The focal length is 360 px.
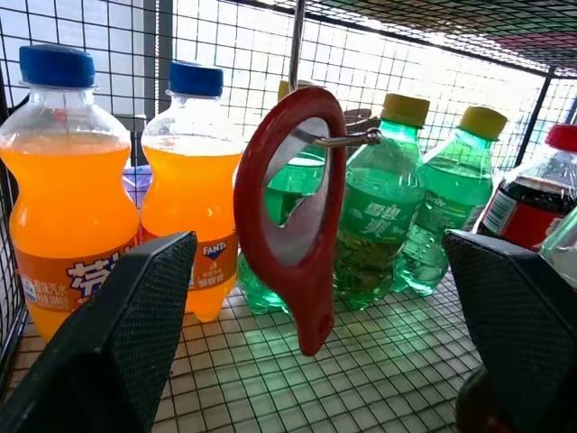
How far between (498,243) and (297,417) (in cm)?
16.2

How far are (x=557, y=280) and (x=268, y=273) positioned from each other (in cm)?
6.5

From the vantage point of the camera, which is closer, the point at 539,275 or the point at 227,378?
the point at 539,275

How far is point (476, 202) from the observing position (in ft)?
0.922

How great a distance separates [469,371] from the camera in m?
0.254

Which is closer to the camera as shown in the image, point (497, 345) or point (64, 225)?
point (497, 345)

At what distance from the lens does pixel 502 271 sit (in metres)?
0.075

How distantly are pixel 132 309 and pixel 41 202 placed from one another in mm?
142

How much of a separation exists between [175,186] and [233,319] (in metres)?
0.113

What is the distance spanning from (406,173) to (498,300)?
0.629ft

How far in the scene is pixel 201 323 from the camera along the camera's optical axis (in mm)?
251

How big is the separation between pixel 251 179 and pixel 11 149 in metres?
0.133

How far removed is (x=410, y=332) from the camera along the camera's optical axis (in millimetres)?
280

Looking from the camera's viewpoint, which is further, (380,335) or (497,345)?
(380,335)

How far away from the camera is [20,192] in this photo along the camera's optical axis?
0.564 ft

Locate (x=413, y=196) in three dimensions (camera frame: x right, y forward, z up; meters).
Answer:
(0.090, 0.261, 0.016)

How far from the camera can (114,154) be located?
0.574ft

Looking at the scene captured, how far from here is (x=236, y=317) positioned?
264 mm

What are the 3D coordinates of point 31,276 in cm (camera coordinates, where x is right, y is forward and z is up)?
(-13.3, 18.1, -3.0)

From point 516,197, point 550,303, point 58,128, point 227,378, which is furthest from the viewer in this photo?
point 516,197

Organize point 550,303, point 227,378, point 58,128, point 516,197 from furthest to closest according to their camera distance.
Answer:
point 516,197 > point 227,378 > point 58,128 > point 550,303

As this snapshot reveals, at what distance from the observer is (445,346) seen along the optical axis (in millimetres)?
273

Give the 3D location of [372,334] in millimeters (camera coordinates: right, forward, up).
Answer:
(62, 269, -88)
